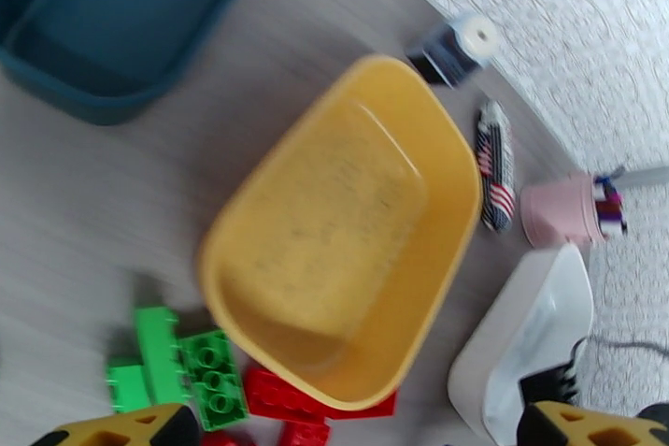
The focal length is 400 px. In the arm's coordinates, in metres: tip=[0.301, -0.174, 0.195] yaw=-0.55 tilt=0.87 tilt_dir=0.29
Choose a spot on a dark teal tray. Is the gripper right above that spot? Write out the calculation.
Dark teal tray: pixel (98, 43)
Going straight down, the gripper lands at: (179, 352)
Offset right in the image ≈ -0.082 m
Offset up in the image ≈ 0.202 m
Image right, in the arm's axes = (cos(yaw), sin(yaw)) = (cos(-0.55), sin(-0.55)) = (0.853, -0.523)
Image up, in the arm's axes = (-sin(yaw), cos(yaw)) = (0.523, 0.853)
Move = offset right · image right + offset up · image up = -0.082 · (0.853, -0.523) + 0.202 · (0.523, 0.853) = (0.036, 0.215) m
Target = tip + move = (0.301, -0.174) + (0.036, 0.215) = (0.337, 0.041) m
Distance to move = √(0.036² + 0.215²) = 0.218 m
Lined up (within 0.02 m)? 0.218 ≥ 0.02, so no
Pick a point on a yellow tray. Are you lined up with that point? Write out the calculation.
Yellow tray: pixel (329, 260)
Going straight down, the gripper lands at: (179, 352)
Offset right in the image ≈ 0.125 m
Offset up in the image ≈ 0.065 m
Image right, in the arm's axes = (cos(yaw), sin(yaw)) = (cos(-0.55), sin(-0.55)) = (0.853, -0.523)
Image up, in the arm's axes = (-sin(yaw), cos(yaw)) = (0.523, 0.853)
Move = offset right · image right + offset up · image up = 0.125 · (0.853, -0.523) + 0.065 · (0.523, 0.853) = (0.141, -0.010) m
Target = tip + move = (0.301, -0.174) + (0.141, -0.010) = (0.442, -0.184) m
Distance to move = √(0.141² + (-0.010)²) = 0.141 m
Lined up (within 0.02 m)? 0.141 ≥ 0.02, so no
